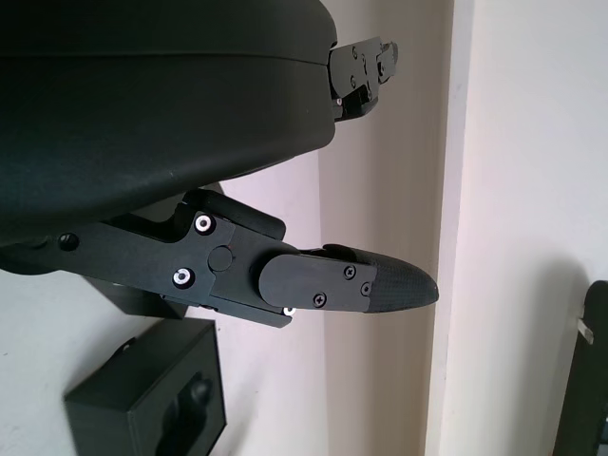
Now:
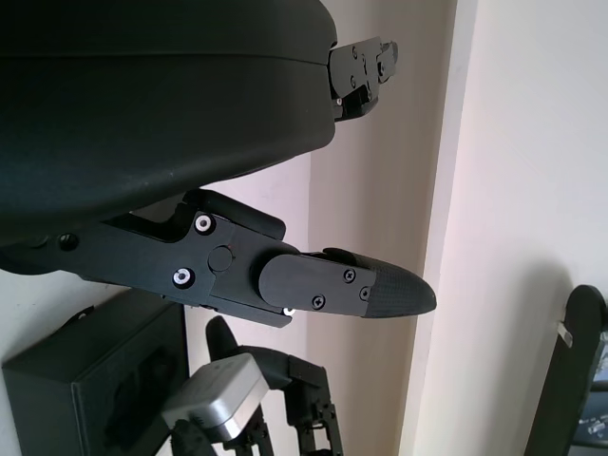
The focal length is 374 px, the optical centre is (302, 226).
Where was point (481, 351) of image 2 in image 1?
[500, 353]
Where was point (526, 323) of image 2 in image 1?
[544, 322]
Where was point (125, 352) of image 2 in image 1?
[170, 380]
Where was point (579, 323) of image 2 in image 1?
[598, 319]
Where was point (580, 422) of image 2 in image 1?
[607, 420]
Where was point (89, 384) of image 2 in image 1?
[142, 411]
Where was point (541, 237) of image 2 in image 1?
[553, 236]
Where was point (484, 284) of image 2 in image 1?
[499, 286]
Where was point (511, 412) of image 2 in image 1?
[536, 412]
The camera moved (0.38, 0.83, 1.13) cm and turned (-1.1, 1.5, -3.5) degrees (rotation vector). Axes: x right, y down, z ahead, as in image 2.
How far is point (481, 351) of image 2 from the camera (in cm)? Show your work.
Same point in image 1: (500, 353)
Lens distortion: small
Corrected for the turn = (500, 353) rotated by (1.1, -1.5, 3.5) degrees = (479, 355)
Disparity in y = 355 − 351 = 4 px, too small to triangulate
Depth by eye ≈ 46.2 cm
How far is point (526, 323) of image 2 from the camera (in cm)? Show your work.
Same point in image 1: (544, 322)
Lens distortion: small
Corrected for the turn = (544, 322) rotated by (1.1, -1.5, 3.5) degrees = (523, 327)
Disparity in y = 327 − 323 = 4 px, too small to triangulate
Depth by eye ≈ 45.2 cm
